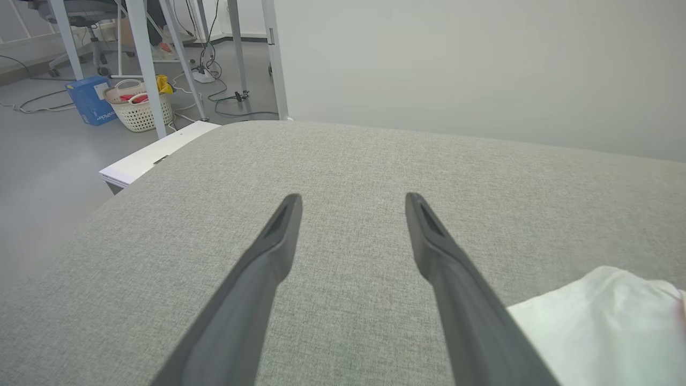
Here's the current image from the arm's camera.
The spot at pixel column 258, row 88 is farther from the camera than the spot at pixel column 71, row 135 by forty-four centimetres.
The z-distance from the camera to the spot at pixel column 626, row 240 is twenty-one centimetres.
Between the spot at pixel column 363, row 258 and the spot at pixel column 392, row 347, the more distant from the lens is the spot at pixel column 363, row 258.
The depth of the spot at pixel column 624, row 59 is forty-four centimetres.
The spot at pixel column 430, row 219 is at a depth of nine centimetres.
Taking depth into account, the spot at pixel column 392, row 347 and the spot at pixel column 430, row 219 are eleven centimetres apart.
The distance separating the spot at pixel column 624, row 59 and the spot at pixel column 71, row 135 is roughly two hundred two centimetres.
